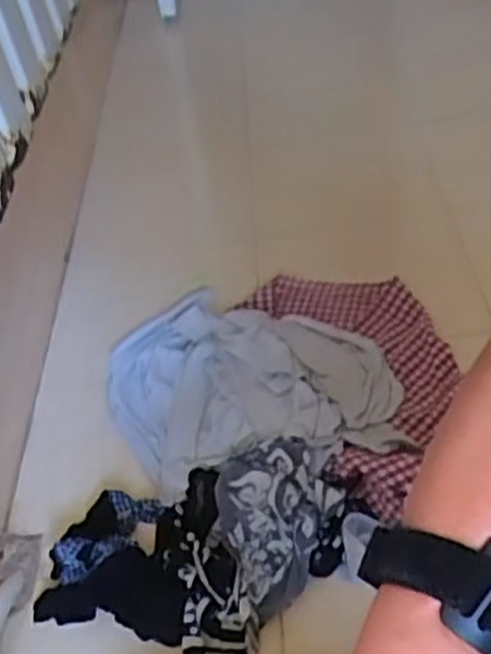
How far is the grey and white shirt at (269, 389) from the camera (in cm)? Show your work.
Opposite edges: (109, 412), (380, 351)
Actual span ≈ 33.9 cm
Apparent span = sqrt((380 - 109)^2 + (412 - 351)^2) = 278 px
Focal length ≈ 820 px
Distance = focal length * actual span / apparent span = 820 * 33.9 / 278 = 100.0 cm
